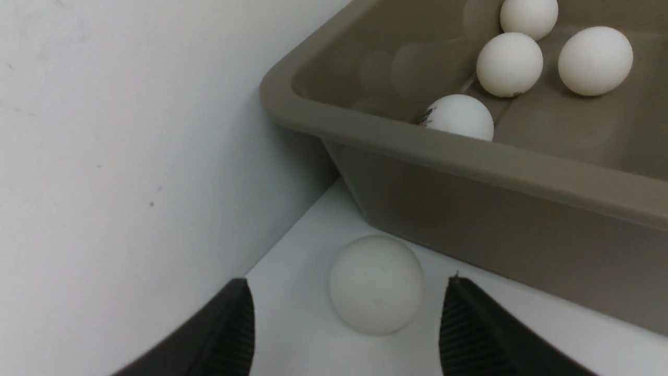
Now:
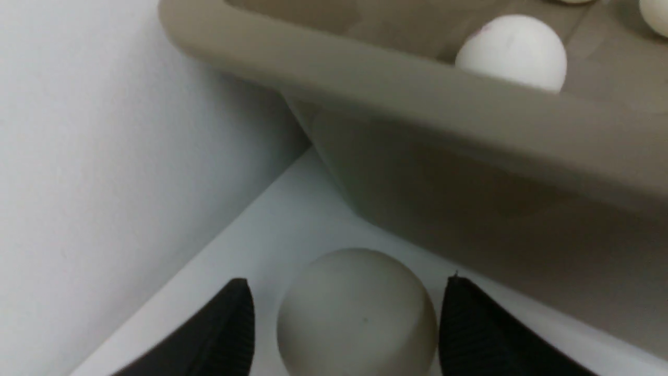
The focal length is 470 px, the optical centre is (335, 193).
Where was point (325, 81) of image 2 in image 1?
[356, 136]
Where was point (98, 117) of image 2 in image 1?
[219, 162]
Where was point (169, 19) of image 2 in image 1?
[270, 107]
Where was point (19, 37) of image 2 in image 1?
[188, 120]
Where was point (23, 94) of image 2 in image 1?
[187, 150]
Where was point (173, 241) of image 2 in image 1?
[252, 243]
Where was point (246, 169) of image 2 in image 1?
[295, 196]
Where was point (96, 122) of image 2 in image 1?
[218, 165]
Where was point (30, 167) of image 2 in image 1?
[186, 191]
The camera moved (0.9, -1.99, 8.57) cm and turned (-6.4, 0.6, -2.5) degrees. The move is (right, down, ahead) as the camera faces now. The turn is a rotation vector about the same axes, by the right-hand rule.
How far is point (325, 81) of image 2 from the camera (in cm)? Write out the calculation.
Match in image 1: (356, 136)
Lens distortion: small
With the camera's turn undone = (356, 136) rotated by (6.4, -0.6, 2.5) degrees = (355, 83)
Parallax in x = 355 − 325 = 30 px
Pixels from centre = 355 − 335 = 20 px
Depth = (focal length × move right − pixels from centre × move ahead) ÷ parallax = (470 × 0.9 − 20 × 8.57) ÷ 30 = (423 − 171.4) ÷ 30 = 251.6 ÷ 30 = 8.4 cm
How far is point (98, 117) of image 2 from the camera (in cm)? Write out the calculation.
Match in image 1: (219, 162)
Lens distortion: small
With the camera's turn undone = (219, 162) rotated by (6.4, -0.6, 2.5) degrees = (215, 103)
Parallax in x = 215 − 98 = 117 px
Pixels from centre = 215 − 335 = -120 px
Depth = (focal length × move right − pixels from centre × move ahead) ÷ parallax = (470 × 0.9 − (-120) × 8.57) ÷ 117 = (423 − (-1028.4)) ÷ 117 = 1451.4 ÷ 117 = 12.4 cm
